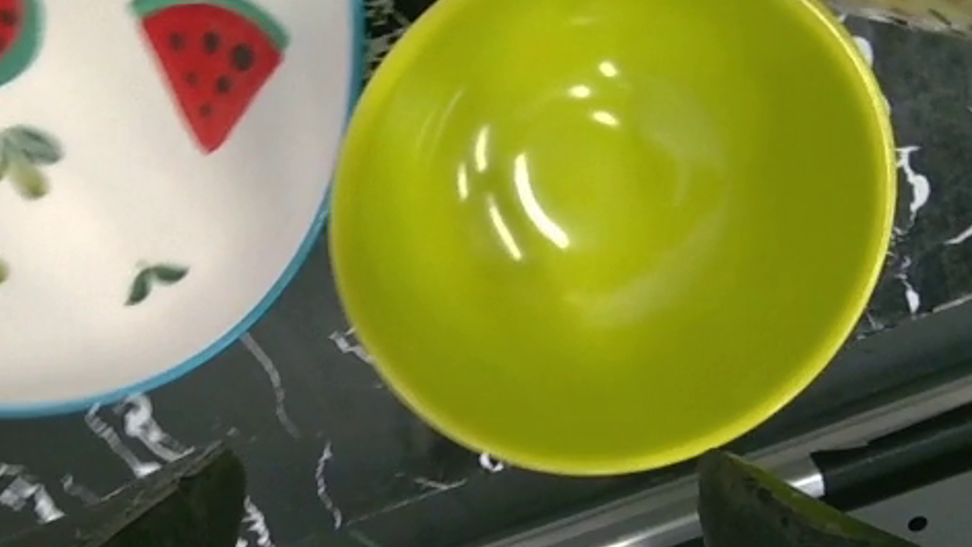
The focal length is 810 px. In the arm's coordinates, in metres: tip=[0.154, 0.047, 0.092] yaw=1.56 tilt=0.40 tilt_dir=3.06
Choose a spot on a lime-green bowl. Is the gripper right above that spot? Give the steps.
Lime-green bowl: pixel (611, 219)
Where the gripper would land: (470, 369)
Offset right in the picture: about 0.035 m
Offset up in the picture: about 0.026 m
Picture right, in the arm's axes = (cos(yaw), sin(yaw)) = (cos(1.56), sin(1.56)) = (0.011, 1.000)
Picture up, in the arm's axes = (-sin(yaw), cos(yaw)) = (-1.000, 0.011)
Move = offset right * picture right + offset up * picture up = 0.035 * (0.011, 1.000) + 0.026 * (-1.000, 0.011) = (-0.026, 0.035) m
New position = tip + move = (0.154, 0.047) + (-0.026, 0.035) = (0.128, 0.082) m
Distance to move = sqrt((-0.026)^2 + 0.035^2) = 0.044 m
Lined up (within 0.02 m)? 0.044 >= 0.02, so no
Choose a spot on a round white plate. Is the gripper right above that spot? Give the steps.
Round white plate: pixel (89, 65)
Where the gripper would land: (470, 369)
Offset right in the picture: about -0.091 m
Offset up in the picture: about 0.061 m
Picture right, in the arm's axes = (cos(yaw), sin(yaw)) = (cos(1.56), sin(1.56)) = (0.011, 1.000)
Picture up, in the arm's axes = (-sin(yaw), cos(yaw)) = (-1.000, 0.011)
Move = offset right * picture right + offset up * picture up = -0.091 * (0.011, 1.000) + 0.061 * (-1.000, 0.011) = (-0.062, -0.090) m
New position = tip + move = (0.154, 0.047) + (-0.062, -0.090) = (0.092, -0.043) m
Distance to move = sqrt((-0.062)^2 + (-0.090)^2) = 0.109 m
Lined up (within 0.02 m)? 0.109 >= 0.02, so no
